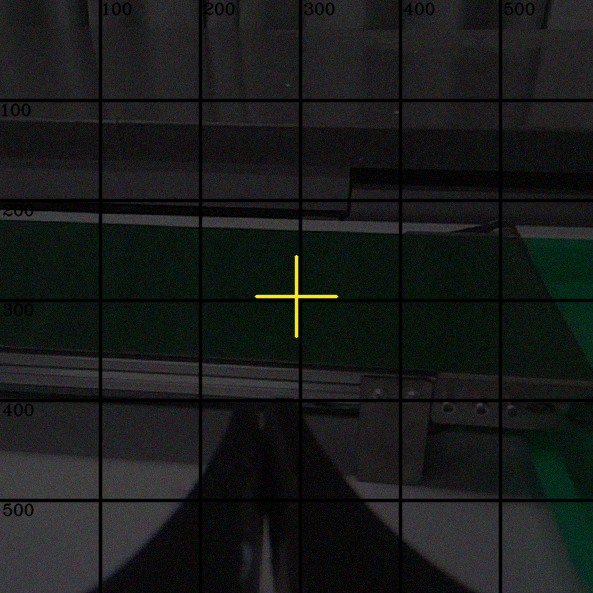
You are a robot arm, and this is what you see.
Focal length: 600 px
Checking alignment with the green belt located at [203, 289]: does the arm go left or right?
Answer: left
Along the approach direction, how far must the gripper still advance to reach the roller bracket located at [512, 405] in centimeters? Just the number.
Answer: 14.2
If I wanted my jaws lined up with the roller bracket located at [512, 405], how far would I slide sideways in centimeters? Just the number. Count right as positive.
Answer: +11.3
